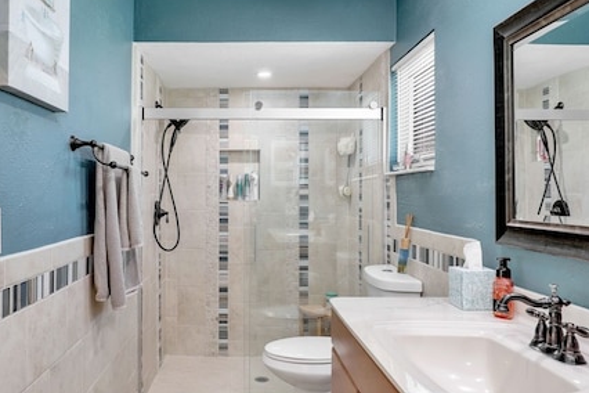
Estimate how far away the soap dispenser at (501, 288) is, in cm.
135.5
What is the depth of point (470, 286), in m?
1.430
